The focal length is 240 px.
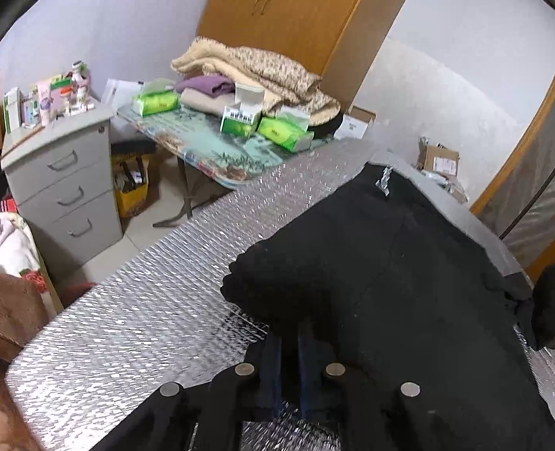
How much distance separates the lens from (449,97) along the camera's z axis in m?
0.958

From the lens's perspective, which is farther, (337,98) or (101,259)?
(337,98)

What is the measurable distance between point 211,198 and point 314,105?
692 millimetres

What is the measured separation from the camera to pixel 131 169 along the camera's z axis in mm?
954

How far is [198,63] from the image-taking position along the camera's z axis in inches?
27.28

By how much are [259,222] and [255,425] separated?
0.502 feet

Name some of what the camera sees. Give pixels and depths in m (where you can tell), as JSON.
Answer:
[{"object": "black long-sleeved garment", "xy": [391, 296], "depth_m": 0.156}, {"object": "grey drawer cabinet", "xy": [68, 178]}, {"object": "side table", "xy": [213, 154], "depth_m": 0.524}, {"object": "silver foil-covered table", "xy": [154, 316], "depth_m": 0.121}]

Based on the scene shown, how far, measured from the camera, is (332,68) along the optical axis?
2.795ft

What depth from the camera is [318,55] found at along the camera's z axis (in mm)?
789

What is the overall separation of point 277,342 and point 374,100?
1.513m

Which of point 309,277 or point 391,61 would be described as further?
point 391,61

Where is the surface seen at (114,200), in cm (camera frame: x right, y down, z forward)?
(-63.4, -11.8, 79.1)

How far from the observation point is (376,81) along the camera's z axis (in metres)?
1.172

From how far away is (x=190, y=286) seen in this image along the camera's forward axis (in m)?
0.143

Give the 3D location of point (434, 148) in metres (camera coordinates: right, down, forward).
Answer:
(0.823, -0.442, 1.062)

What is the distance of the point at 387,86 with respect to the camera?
114.6 centimetres

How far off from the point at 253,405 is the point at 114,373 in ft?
0.286

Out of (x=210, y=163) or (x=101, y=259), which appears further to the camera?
(x=101, y=259)
